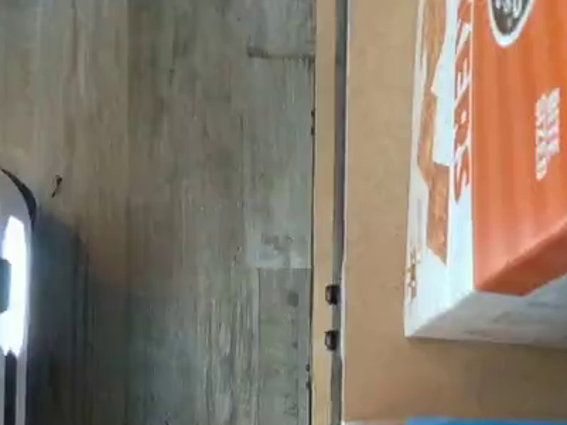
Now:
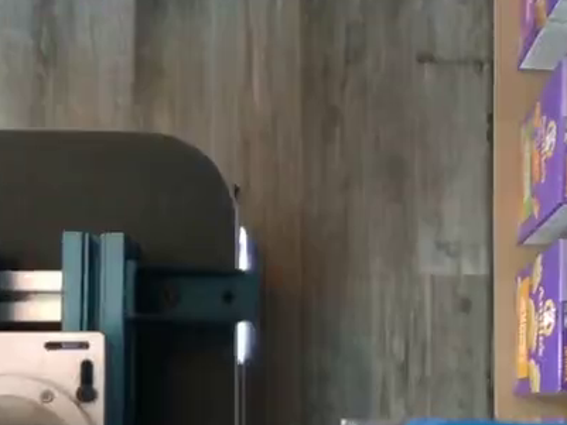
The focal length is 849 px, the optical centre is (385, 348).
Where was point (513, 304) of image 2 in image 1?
hidden
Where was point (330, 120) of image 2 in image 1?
[157, 112]
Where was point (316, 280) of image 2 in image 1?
[141, 271]
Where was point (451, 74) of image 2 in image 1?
[281, 68]
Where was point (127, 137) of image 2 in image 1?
out of view
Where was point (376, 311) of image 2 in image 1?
[203, 303]
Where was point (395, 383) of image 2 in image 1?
[220, 375]
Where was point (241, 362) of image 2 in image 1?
[10, 352]
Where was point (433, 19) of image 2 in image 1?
[263, 14]
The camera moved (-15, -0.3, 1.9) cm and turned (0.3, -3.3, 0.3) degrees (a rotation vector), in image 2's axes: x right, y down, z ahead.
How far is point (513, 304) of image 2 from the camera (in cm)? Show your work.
Match in image 1: hidden, so can't triangulate
Depth ≈ 95.1 cm
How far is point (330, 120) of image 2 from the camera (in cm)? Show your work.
Match in image 1: (157, 112)
Lens distortion: small
With the camera's turn undone = (157, 112) rotated by (-0.3, 3.3, -0.3) degrees = (208, 121)
Parallax in x = 208 − 330 = -122 px
Pixels from centre = 208 − 385 = -177 px
Depth = (focal length × move right − pixels from centre × move ahead) ÷ parallax = (849 × (-15) − (-177) × 1.9) ÷ (-122) = (-12735 − (-336.3)) ÷ (-122) = -12398.7 ÷ (-122) = 101.6 cm
